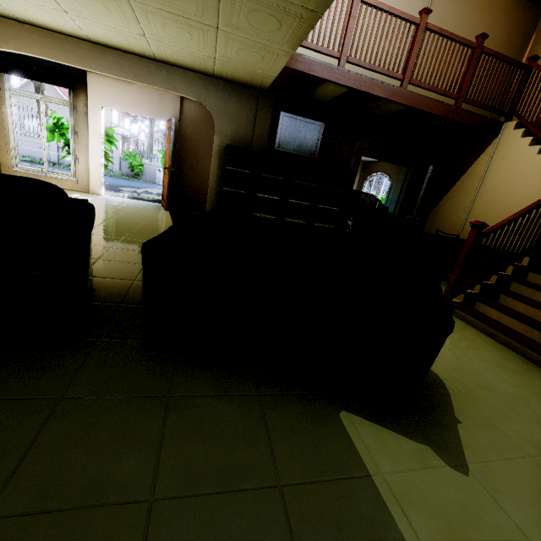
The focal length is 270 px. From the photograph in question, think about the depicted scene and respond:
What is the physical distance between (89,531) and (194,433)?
1.54ft

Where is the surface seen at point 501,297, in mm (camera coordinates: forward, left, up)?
(3322, -2839, -337)

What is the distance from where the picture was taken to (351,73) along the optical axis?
13.8 feet

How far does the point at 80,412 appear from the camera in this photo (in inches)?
50.1

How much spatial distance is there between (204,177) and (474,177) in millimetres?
6395

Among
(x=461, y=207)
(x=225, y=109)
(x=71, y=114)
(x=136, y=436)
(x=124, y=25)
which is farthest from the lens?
(x=71, y=114)

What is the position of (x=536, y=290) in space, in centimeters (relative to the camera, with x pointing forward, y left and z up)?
(316, -311, -23)

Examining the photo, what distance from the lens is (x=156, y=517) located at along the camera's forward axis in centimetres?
96

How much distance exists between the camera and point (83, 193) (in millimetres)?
6926

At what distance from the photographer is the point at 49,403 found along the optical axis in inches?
50.7

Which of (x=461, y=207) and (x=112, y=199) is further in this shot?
(x=112, y=199)

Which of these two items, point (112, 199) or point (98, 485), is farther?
point (112, 199)

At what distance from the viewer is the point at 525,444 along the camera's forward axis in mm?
1615

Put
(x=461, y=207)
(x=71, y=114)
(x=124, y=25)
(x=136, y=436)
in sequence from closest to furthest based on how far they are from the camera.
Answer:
(x=136, y=436) < (x=124, y=25) < (x=461, y=207) < (x=71, y=114)

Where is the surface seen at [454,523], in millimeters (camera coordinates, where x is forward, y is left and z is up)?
(1122, -763, -1050)

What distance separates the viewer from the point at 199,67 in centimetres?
472

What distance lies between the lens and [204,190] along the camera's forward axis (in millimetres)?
7695

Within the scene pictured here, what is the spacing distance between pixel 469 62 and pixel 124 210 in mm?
7000

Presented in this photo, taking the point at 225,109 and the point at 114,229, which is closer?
the point at 114,229

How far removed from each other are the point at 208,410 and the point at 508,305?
368 cm

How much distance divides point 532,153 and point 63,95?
108 feet

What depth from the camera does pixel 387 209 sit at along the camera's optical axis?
383 inches

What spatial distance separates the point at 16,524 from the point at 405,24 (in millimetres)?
6353
